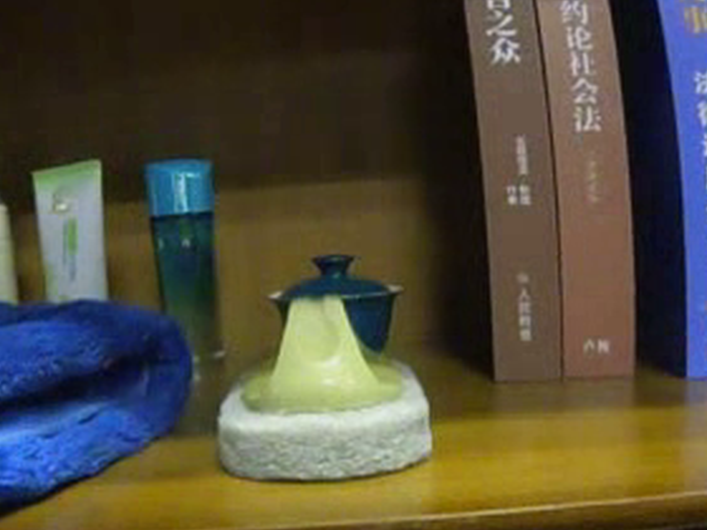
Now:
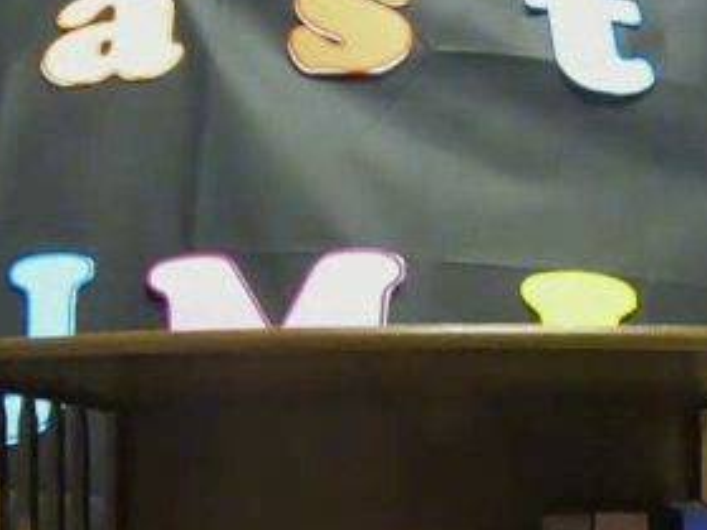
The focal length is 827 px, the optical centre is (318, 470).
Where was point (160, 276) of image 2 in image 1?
out of view
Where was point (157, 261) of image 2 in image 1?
out of view
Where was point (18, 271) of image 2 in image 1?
out of view
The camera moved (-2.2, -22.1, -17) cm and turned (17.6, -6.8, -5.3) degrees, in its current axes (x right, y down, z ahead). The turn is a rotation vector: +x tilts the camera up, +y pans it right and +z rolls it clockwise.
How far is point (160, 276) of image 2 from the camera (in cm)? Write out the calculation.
In image 1: out of view, so can't triangulate
Depth by eye ~ 107.7 cm
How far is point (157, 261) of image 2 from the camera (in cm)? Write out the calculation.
In image 1: out of view, so can't triangulate
Depth by eye ~ 108.4 cm
